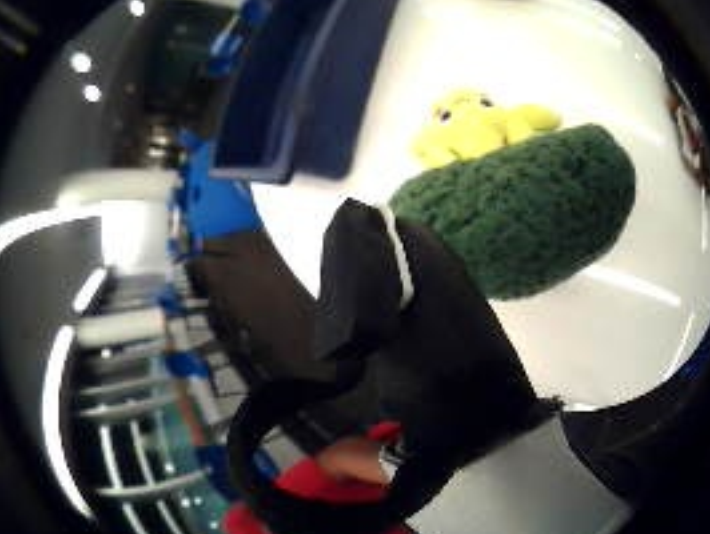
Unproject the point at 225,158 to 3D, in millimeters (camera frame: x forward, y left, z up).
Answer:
(265, 208, 172)

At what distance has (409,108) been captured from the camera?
0.18 metres

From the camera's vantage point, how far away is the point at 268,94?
0.26 metres

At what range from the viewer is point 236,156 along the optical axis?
0.902 feet

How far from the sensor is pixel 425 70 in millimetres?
159

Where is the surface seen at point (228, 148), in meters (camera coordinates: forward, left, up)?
(0.261, 0.204, 0.190)

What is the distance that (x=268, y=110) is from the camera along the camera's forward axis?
0.904ft

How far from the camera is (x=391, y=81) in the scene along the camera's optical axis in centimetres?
18.4

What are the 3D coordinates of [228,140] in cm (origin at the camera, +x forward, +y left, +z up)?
(25.5, 20.2, 20.2)

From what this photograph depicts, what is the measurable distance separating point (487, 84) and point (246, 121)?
34.5cm

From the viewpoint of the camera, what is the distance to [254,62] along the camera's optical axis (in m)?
0.22

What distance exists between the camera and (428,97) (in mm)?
167

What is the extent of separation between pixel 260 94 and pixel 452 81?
30.3 centimetres

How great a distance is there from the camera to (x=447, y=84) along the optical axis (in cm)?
15.2
